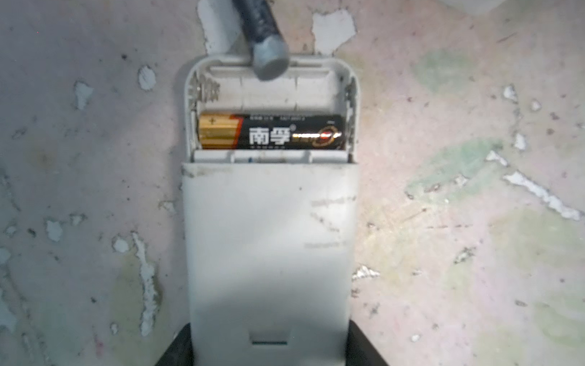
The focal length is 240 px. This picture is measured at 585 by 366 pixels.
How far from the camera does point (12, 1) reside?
72 millimetres

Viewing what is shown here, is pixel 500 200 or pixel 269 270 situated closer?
pixel 269 270

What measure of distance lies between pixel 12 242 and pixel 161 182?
6.3 centimetres

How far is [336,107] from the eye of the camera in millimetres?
83

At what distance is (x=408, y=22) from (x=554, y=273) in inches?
4.04

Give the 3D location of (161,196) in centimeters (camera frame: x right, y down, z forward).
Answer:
(-4.9, 0.5, 8.5)

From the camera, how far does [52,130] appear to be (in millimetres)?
78

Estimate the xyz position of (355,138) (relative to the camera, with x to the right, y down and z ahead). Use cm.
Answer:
(2.0, -1.3, 8.2)

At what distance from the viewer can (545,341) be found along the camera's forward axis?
106 millimetres

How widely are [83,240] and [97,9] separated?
7.6 cm

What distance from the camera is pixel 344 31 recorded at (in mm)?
84

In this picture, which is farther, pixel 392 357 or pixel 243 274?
pixel 392 357

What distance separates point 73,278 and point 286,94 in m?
0.104

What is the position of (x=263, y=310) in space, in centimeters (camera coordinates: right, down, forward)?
(-1.0, 3.8, 7.6)

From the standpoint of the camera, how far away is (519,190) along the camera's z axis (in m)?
0.097

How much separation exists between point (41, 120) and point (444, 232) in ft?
0.495

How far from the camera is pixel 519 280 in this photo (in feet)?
0.333

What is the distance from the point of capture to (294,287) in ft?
0.249

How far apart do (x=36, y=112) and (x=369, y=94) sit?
11.6 centimetres

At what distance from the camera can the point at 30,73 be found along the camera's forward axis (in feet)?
0.247

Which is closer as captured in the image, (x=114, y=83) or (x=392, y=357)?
(x=114, y=83)
